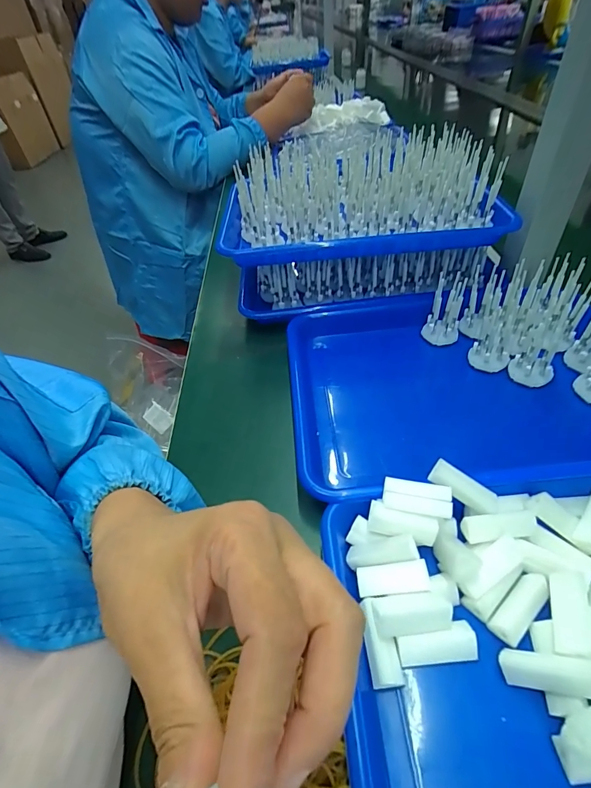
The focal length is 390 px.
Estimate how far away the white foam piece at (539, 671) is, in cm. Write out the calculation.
Opposite edges: (499, 667), (590, 679)
True size ~ 5.1 cm
Size in pixels = sqrt((590 - 499)**2 + (679 - 667)**2) = 92 px
Distance = focal length * true size / size in pixels = 390 * 5.1 / 92 = 21.6 cm
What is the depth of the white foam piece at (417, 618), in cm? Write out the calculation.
Opposite edges: (374, 620), (453, 607)
True size ~ 4.9 cm
Size in pixels = sqrt((453 - 374)**2 + (620 - 607)**2) = 80 px
Distance = focal length * true size / size in pixels = 390 * 4.9 / 80 = 23.9 cm
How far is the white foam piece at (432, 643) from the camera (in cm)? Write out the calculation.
Opposite edges: (397, 649), (477, 639)
True size ~ 4.9 cm
Size in pixels = sqrt((477 - 397)**2 + (649 - 639)**2) = 81 px
Distance = focal length * true size / size in pixels = 390 * 4.9 / 81 = 23.6 cm
